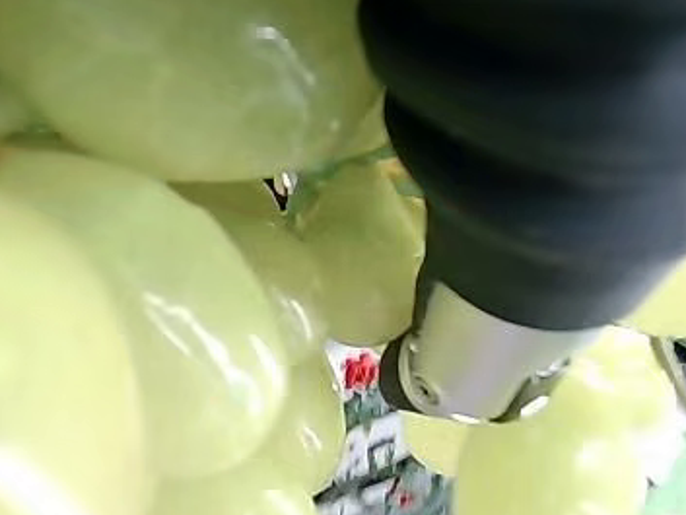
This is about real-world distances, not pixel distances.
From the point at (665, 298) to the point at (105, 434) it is 0.106 m.
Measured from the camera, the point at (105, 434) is 0.060 m away.
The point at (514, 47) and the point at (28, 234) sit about 0.048 m from each other.
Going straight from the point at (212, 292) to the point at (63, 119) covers 0.026 m.
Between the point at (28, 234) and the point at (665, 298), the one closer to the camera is the point at (28, 234).
